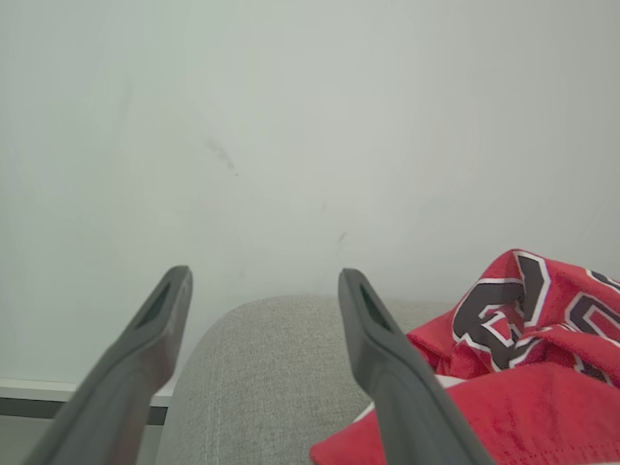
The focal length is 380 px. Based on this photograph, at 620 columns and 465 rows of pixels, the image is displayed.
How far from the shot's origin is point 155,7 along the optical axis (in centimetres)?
35.3

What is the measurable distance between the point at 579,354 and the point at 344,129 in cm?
32.7

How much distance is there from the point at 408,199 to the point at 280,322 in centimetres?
25.5

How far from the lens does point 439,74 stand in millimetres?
426

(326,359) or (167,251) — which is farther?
(167,251)

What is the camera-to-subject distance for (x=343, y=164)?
17.56 inches

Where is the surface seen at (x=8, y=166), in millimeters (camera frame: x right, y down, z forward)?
(-334, -75, 375)

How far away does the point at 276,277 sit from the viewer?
19.18 inches

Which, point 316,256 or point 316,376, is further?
point 316,256

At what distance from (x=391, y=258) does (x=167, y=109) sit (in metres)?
0.330

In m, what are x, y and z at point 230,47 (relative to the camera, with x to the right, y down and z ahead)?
(-0.082, -0.188, 0.379)

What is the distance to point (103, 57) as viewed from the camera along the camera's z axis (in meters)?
0.358

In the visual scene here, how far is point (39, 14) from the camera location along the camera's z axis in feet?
1.095

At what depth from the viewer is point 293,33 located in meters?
0.386

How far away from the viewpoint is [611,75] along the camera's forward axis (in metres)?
0.456

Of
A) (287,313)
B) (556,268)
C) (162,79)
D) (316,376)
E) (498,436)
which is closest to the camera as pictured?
(498,436)

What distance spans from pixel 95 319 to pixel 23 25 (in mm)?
343

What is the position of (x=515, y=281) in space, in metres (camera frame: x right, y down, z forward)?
(0.109, 0.027, 0.207)

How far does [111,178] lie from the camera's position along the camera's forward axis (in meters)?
0.402

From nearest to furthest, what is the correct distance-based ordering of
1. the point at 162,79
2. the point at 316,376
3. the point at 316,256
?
the point at 316,376, the point at 162,79, the point at 316,256

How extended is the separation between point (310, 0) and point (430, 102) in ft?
0.552

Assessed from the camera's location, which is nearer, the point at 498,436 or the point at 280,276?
the point at 498,436

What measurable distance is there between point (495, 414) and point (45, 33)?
46.6cm
